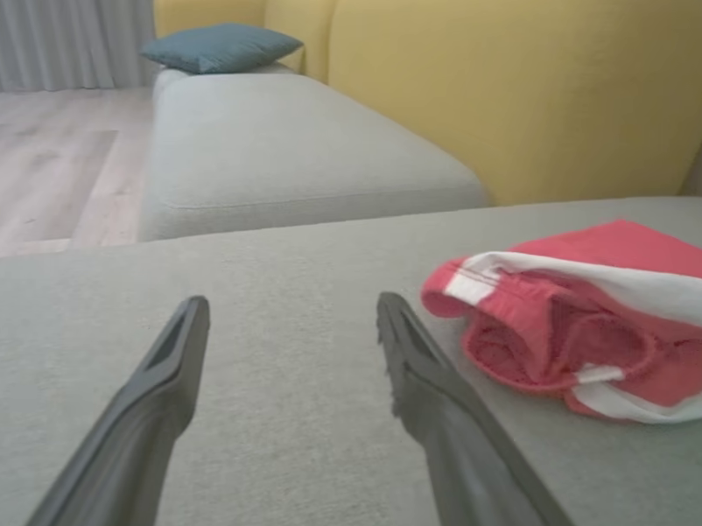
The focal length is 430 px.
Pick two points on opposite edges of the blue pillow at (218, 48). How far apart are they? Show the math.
True size ≈ 63.0 cm
Opposite edges: (143, 55), (300, 41)
Apparent size = sqrt((300 - 143)^2 + (55 - 41)^2) = 158 px
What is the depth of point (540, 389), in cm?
23.2
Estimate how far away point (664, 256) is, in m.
0.28
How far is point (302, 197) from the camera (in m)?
0.62
